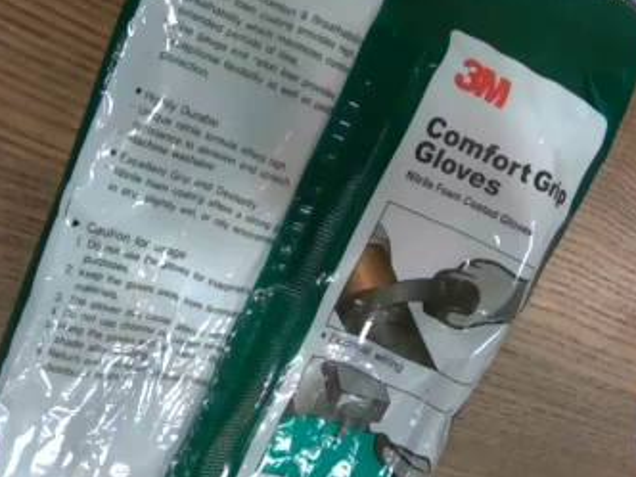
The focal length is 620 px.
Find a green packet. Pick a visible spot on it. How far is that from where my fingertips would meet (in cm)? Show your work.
Where the fingertips would meet: at (311, 418), depth ≈ 9.5 cm
Green packet: at (389, 22), depth ≈ 15.2 cm
Ahead = object depth - fingertip depth = 15.2 - 9.5 = 5.7 cm
Right of the fingertips ≈ 1.9 cm
Down from the fingertips ≈ -7.7 cm
Distance = √(ahead² + right² + down²) = √(5.7² + 1.9² + (-7.7)²) = 9.8 cm
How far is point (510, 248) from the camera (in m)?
0.17
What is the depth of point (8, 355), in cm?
14.6
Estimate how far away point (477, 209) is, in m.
0.17
